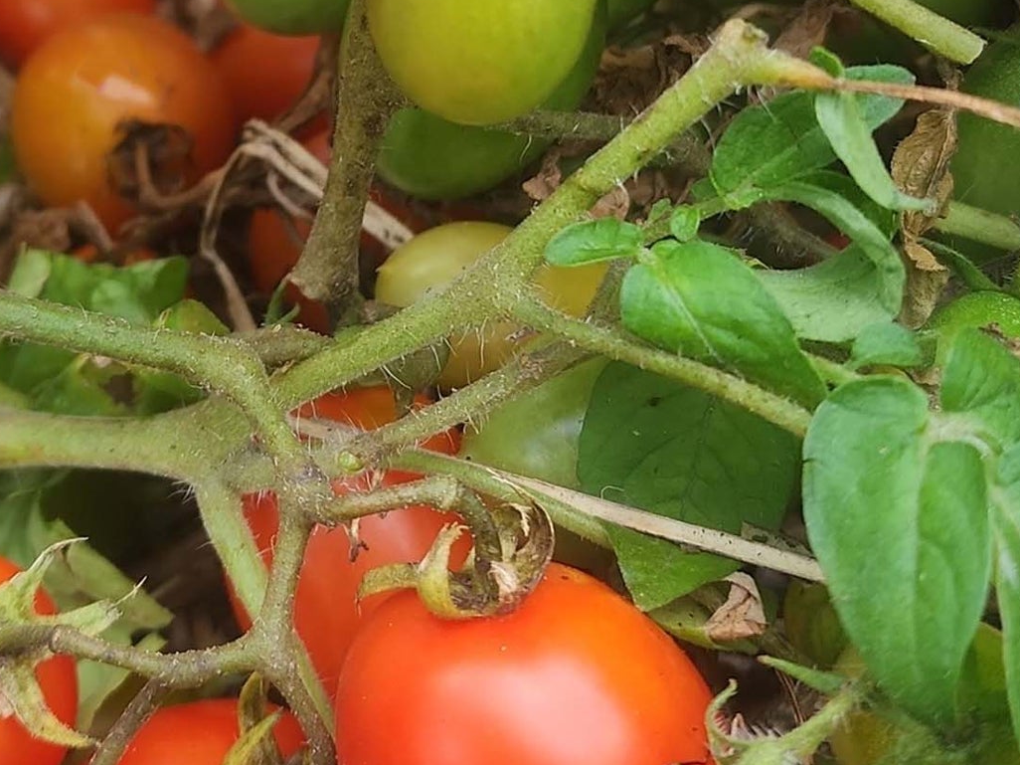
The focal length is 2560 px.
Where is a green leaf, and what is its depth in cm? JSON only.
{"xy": [898, 540], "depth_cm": 25.1}
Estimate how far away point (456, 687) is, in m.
0.274
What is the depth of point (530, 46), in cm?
28.7
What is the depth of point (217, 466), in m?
0.310
